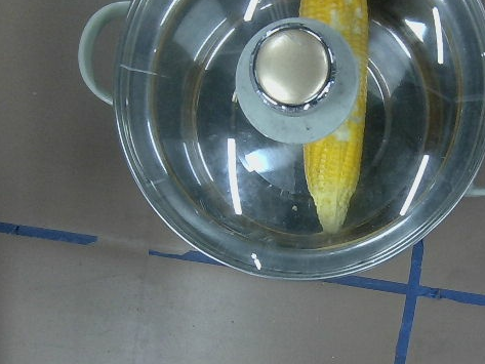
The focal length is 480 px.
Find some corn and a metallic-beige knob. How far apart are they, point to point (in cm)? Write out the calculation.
Corn: at (333, 158), depth ≈ 34.4 cm
Metallic-beige knob: at (292, 62), depth ≈ 23.7 cm
Offset in the image plane ≈ 3.9 cm
Depth offset = 34.4 − 23.7 = 10.7 cm
Distance = √(offset in the image plane² + depth offset²) = √(3.9² + 10.7²) = 11.4 cm
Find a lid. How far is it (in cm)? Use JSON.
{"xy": [301, 135], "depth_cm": 26.7}
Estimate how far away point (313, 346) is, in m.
0.442
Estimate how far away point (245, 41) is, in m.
0.382
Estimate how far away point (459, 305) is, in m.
0.432
